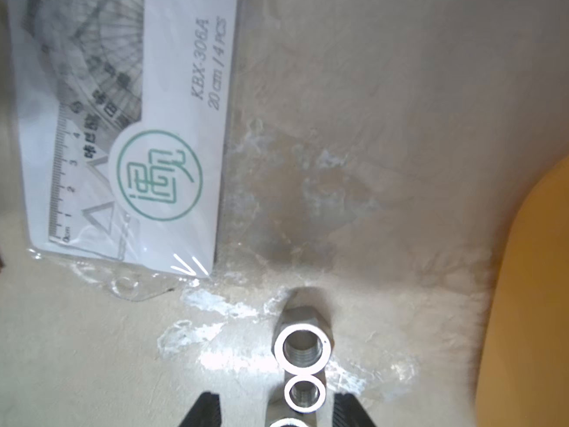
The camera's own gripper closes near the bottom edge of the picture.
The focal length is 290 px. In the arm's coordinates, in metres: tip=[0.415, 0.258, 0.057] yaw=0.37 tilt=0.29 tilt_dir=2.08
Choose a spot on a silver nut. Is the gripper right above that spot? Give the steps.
Silver nut: pixel (303, 330)
Where the gripper would land: (281, 357)
Offset right in the picture ≈ 0.010 m
Offset up in the picture ≈ 0.008 m
Picture right, in the arm's axes = (cos(yaw), sin(yaw)) = (cos(0.37), sin(0.37)) = (0.932, 0.362)
Picture up, in the arm's axes = (-sin(yaw), cos(yaw)) = (-0.362, 0.932)
Move = offset right × picture right + offset up × picture up = 0.010 × (0.932, 0.362) + 0.008 × (-0.362, 0.932) = (0.006, 0.011) m
Goal = tip + move = (0.415, 0.258) + (0.006, 0.011) = (0.421, 0.269) m
Length of the move = √(0.006² + 0.011²) = 0.013 m
Lined up (within 0.02 m)? 0.013 < 0.02, so yes
